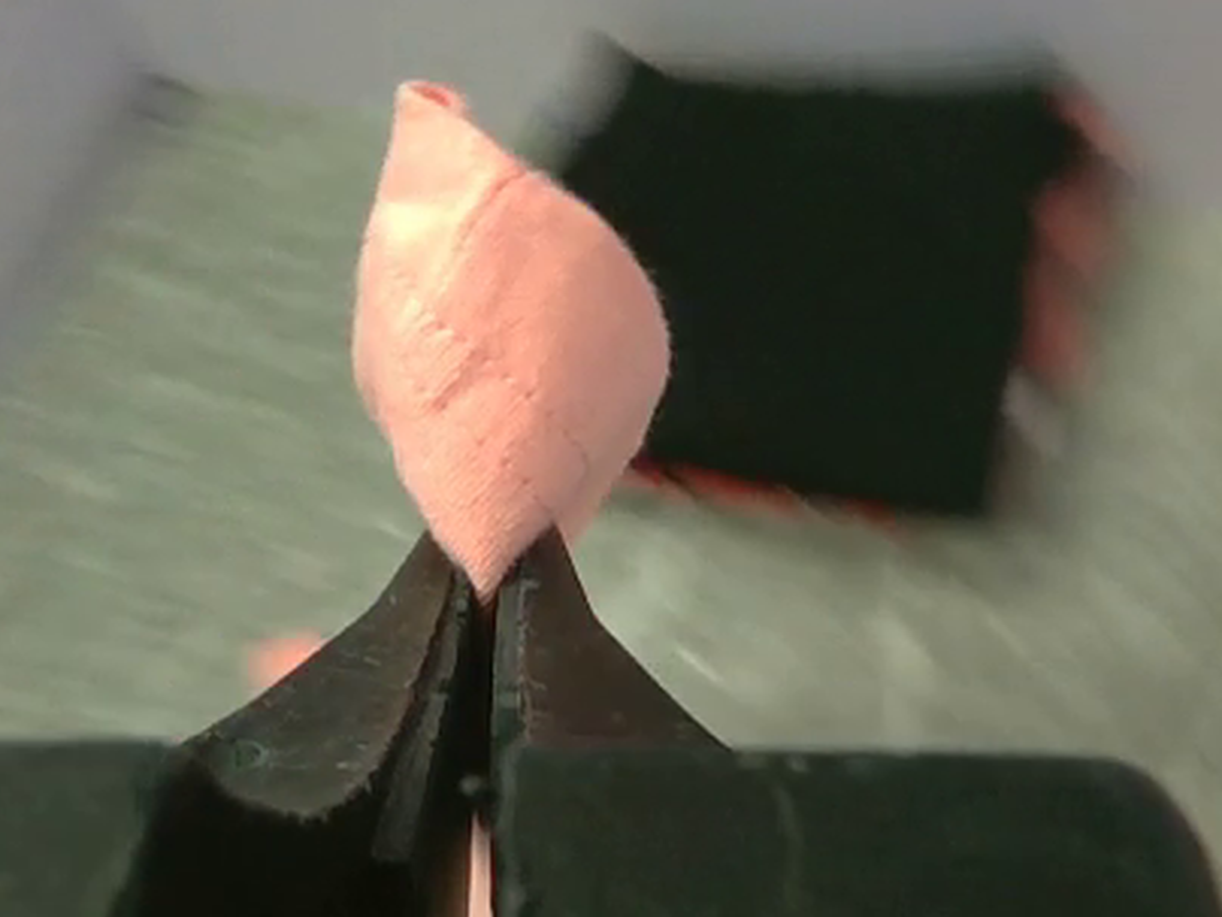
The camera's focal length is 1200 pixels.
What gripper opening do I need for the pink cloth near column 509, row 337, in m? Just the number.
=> 0.032
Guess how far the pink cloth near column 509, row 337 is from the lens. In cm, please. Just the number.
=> 12.3
